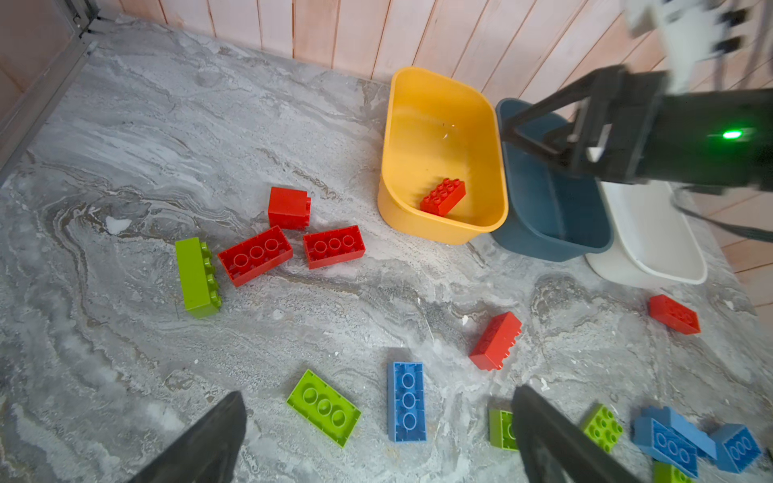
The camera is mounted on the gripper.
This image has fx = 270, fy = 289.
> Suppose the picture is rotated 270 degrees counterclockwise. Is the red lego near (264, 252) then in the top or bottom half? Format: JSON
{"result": "top"}
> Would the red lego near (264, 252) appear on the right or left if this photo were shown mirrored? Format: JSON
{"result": "right"}
